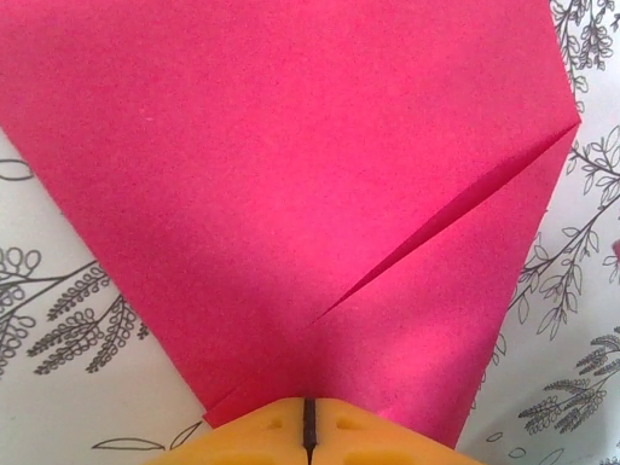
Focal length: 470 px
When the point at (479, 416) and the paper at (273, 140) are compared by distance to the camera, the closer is the paper at (273, 140).
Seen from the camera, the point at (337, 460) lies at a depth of 0.066 m.
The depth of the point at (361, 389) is 0.096 m.
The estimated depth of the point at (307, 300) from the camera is 0.087 m.
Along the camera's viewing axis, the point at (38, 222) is 0.067 m out.
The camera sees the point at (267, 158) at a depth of 0.079 m.
